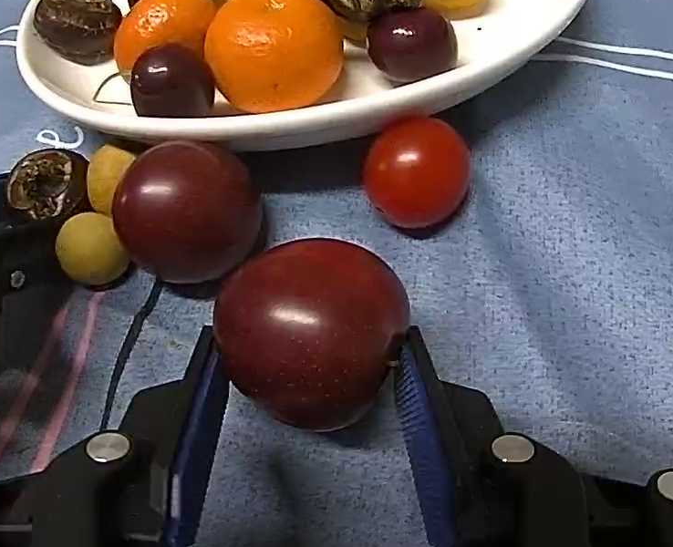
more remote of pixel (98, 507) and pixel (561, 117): pixel (561, 117)
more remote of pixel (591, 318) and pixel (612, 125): pixel (612, 125)
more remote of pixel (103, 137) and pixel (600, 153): pixel (103, 137)
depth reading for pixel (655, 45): 19.0 centimetres
